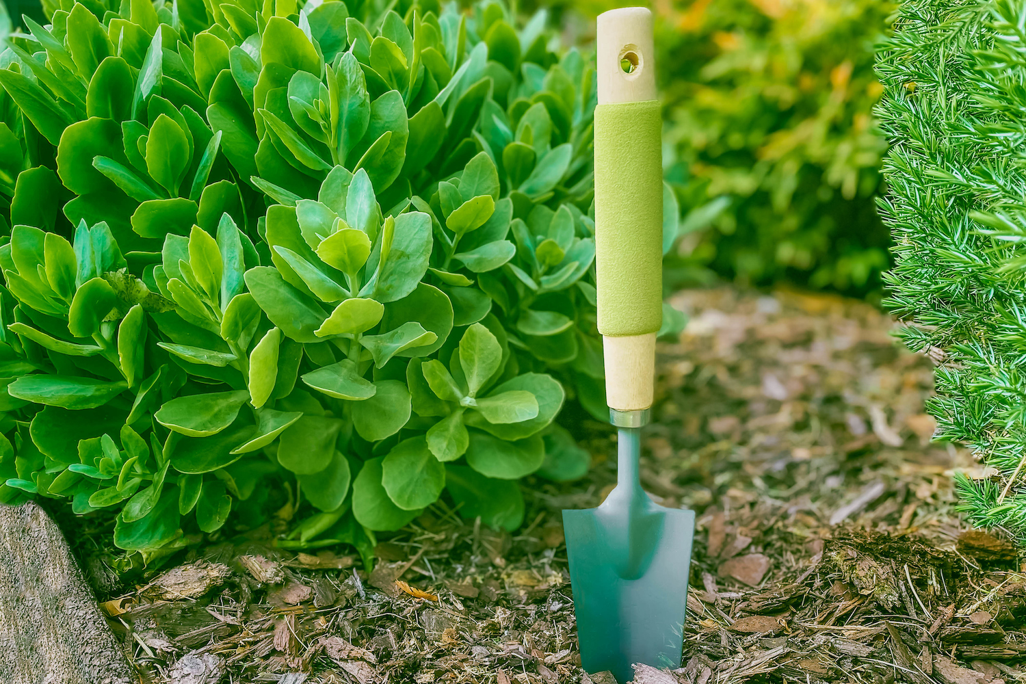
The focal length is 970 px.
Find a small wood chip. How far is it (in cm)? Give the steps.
Pixel: (188, 581)
Endpoints: (141, 593), (231, 569)
Span in the image = sqrt((231 - 141)**2 + (593 - 569)**2) = 93 px
True span ~ 3.8 cm
Depth = focal length * true span / span in the image = 970 * 3.8 / 93 = 39.6 cm
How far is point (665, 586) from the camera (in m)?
0.396
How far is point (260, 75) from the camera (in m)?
0.375
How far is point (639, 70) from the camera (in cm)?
36.4
